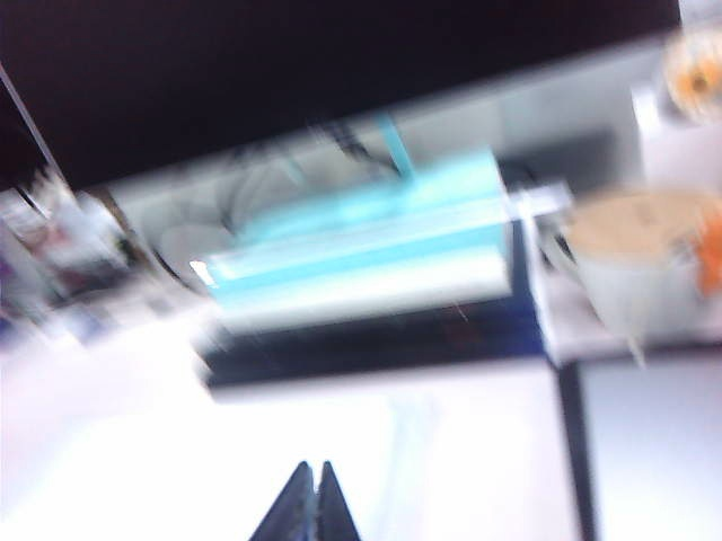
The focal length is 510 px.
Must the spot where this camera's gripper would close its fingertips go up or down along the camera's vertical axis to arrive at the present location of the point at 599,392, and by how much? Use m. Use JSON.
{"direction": "down", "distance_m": 0.033}

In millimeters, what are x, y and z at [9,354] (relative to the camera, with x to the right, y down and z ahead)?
(-466, 112, 670)

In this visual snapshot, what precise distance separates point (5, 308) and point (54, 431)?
15.90 inches

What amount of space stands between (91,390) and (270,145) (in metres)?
0.32

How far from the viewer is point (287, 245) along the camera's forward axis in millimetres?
457

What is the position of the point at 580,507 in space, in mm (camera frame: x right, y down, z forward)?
(108, 122, 262)

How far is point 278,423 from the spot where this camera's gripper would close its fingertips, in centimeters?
31.5

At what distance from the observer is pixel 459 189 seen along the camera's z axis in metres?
0.45

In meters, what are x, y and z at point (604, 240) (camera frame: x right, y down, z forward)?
(0.156, -0.019, 0.341)

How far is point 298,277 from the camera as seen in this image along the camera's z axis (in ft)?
1.41

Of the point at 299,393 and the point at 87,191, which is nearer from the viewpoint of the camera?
the point at 299,393

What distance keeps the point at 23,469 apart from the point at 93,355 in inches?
7.25

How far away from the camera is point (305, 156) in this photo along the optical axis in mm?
568

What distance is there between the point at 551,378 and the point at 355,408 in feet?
0.46

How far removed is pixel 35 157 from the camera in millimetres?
845

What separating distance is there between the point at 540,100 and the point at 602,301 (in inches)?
11.08

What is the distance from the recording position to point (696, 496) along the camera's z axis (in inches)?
8.81

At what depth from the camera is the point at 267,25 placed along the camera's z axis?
38.7 centimetres

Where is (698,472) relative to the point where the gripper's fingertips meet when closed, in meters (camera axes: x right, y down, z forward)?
(0.159, 0.056, 0.137)

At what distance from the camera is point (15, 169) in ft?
2.83

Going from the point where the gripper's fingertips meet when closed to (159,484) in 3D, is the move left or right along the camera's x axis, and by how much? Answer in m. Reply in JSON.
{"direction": "left", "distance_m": 0.141}

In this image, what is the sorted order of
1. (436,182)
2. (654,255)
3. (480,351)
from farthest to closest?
1. (436,182)
2. (480,351)
3. (654,255)

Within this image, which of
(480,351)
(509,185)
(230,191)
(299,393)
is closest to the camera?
(480,351)

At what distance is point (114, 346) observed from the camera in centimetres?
61.2

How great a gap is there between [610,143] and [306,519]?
0.58 meters

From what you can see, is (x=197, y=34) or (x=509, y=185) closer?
(x=197, y=34)
